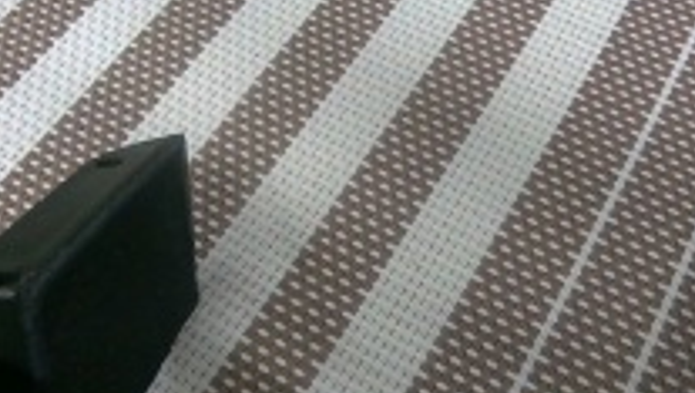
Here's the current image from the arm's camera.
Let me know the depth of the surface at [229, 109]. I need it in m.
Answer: 0.116 m
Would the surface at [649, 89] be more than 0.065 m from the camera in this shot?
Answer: yes
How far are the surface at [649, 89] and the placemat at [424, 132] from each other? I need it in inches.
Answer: 1.4 in
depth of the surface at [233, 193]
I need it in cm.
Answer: 11.0 cm
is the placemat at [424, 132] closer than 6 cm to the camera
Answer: no
